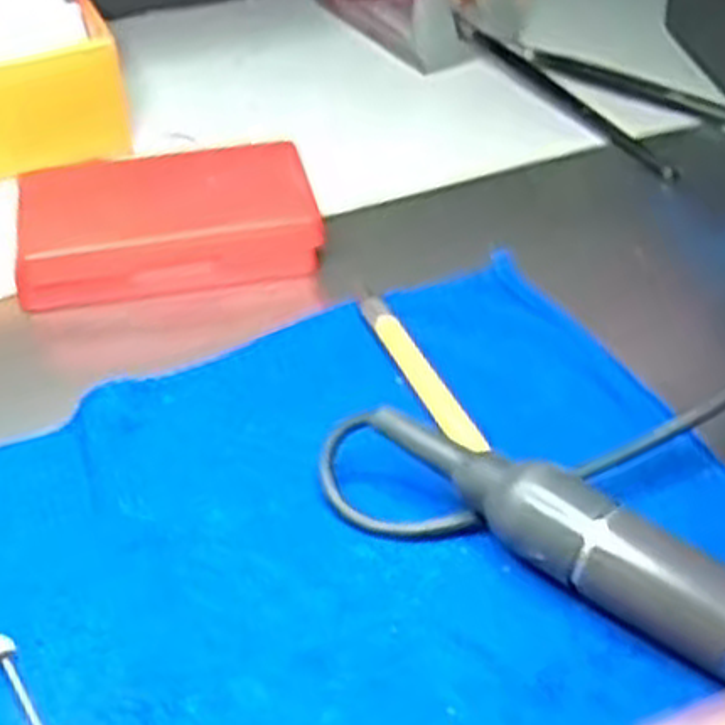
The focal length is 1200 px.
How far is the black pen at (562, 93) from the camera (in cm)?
55.5
